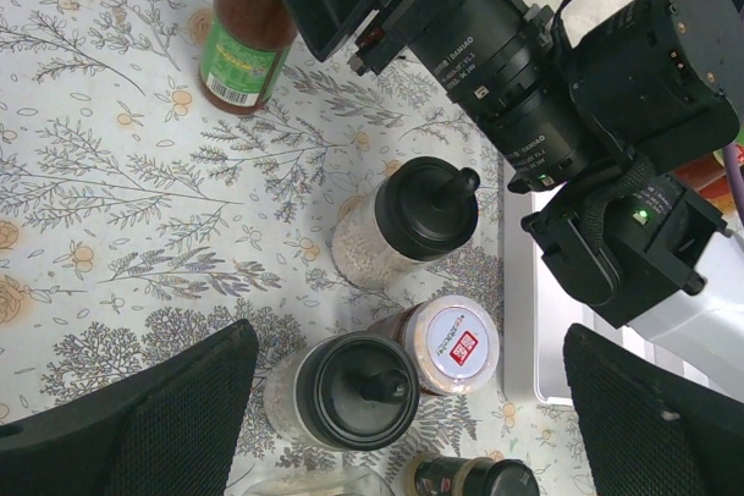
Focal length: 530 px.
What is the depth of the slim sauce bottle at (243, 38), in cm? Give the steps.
True span ≈ 5.1 cm
Edges: (210, 32), (290, 47)
Span in pixels = √((290 − 210)² + (47 − 32)²) = 81 px
Depth = focal length × true span ÷ span in pixels = 530 × 5.1 ÷ 81 = 33.4 cm
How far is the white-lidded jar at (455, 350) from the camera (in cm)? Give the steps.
True span ≈ 6.5 cm
Edges: (415, 306), (486, 384)
Span in pixels = √((486 − 415)² + (384 − 306)²) = 105 px
Depth = focal length × true span ÷ span in pixels = 530 × 6.5 ÷ 105 = 32.8 cm
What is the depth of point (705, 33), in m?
0.201
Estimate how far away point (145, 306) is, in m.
0.332
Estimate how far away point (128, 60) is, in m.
0.365
